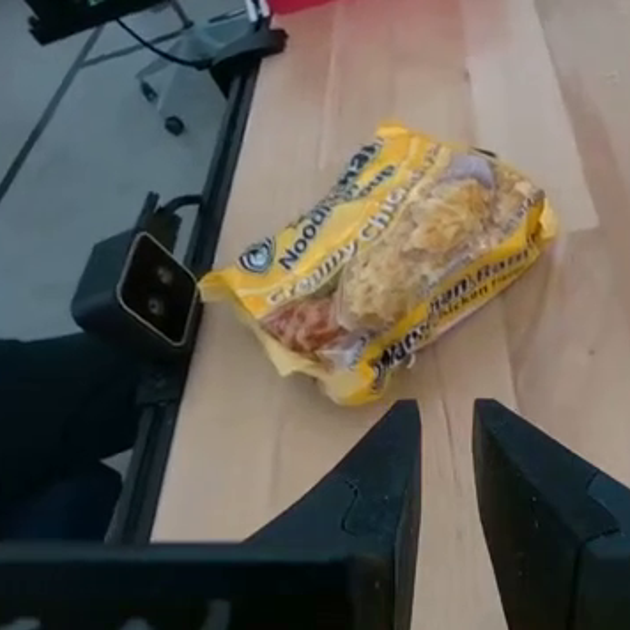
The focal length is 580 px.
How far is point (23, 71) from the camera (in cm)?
293.2
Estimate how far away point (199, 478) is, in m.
0.236
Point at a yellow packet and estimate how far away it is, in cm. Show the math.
Position in the image: (349, 289)
Endpoints: (270, 355), (497, 160)
Size in the image = √((497 − 270)² + (355 − 160)²) = 299 px
True size ≈ 12.1 cm
Distance = focal length × true size / size in the image = 580 × 12.1 / 299 = 23.5 cm
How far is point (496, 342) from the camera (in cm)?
23.0
